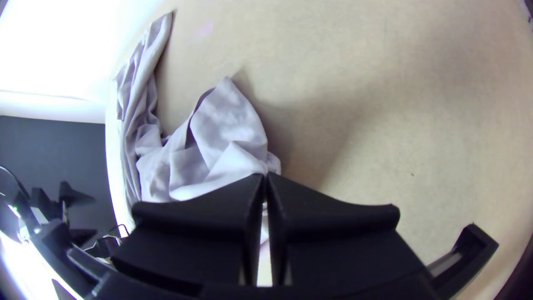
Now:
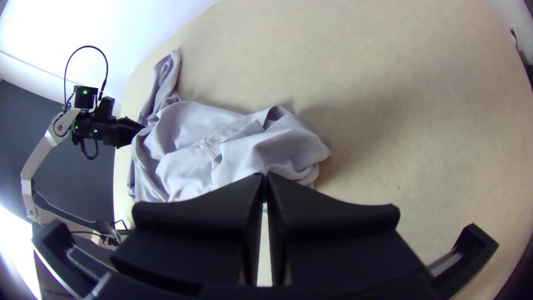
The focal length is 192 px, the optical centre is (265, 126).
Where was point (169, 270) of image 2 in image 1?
on the gripper
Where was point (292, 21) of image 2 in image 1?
out of view
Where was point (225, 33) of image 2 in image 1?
[189, 12]
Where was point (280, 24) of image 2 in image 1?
out of view
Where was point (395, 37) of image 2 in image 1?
out of view
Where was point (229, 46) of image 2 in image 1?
[194, 25]
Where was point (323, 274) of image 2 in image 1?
on the gripper
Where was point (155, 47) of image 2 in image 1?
[127, 42]
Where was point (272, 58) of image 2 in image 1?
[240, 29]
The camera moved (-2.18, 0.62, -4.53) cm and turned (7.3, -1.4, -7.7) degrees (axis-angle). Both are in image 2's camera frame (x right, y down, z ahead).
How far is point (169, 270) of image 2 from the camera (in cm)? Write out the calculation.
Match in image 1: it moves with the camera, so can't triangulate
Depth: about 2.6 cm
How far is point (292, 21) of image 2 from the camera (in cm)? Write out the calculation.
Match in image 1: out of view, so can't triangulate
Depth: about 27.4 cm
